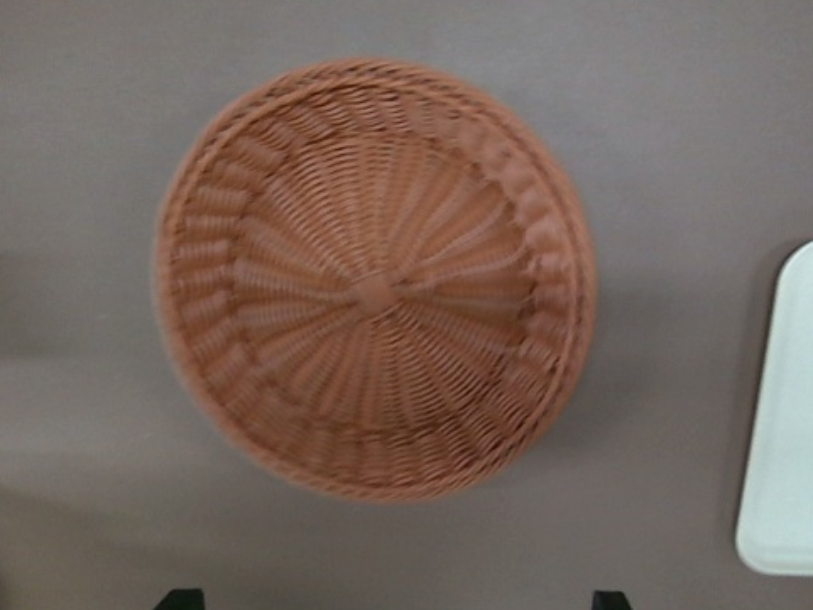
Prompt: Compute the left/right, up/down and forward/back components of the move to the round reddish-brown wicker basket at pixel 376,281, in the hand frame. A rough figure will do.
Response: 4 centimeters to the left, 8 centimeters up and 33 centimeters forward

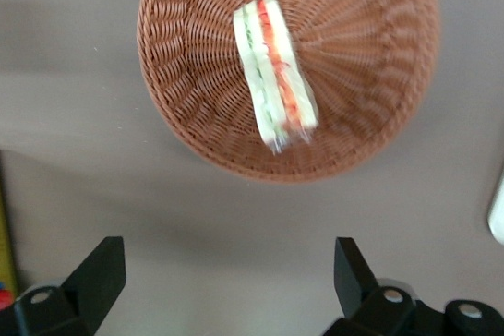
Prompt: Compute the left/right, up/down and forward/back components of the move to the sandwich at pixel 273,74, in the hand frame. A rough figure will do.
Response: 3 centimeters to the right, 7 centimeters up and 17 centimeters forward

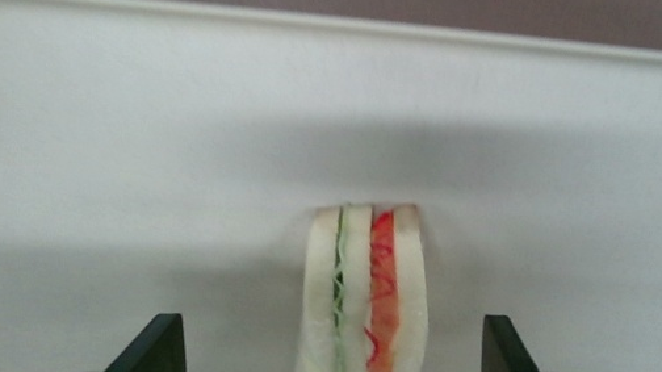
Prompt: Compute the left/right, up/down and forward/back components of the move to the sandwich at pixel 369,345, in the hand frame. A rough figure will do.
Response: 1 centimeter to the right, 2 centimeters down and 2 centimeters forward

